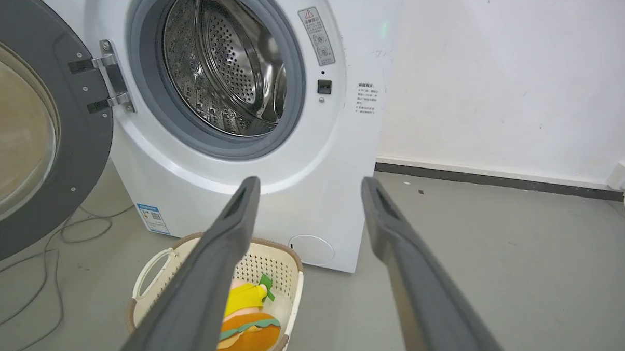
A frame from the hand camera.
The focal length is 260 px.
The front-to-back separation from the spot at pixel x=258, y=311 back to the spot at pixel x=553, y=137 is 30.1 centimeters.
Along the camera's viewing axis, the spot at pixel x=167, y=33 is 47.1 centimeters out.
The distance of the spot at pixel x=553, y=137 from the spot at pixel x=257, y=307 is about 103.7 centimeters.
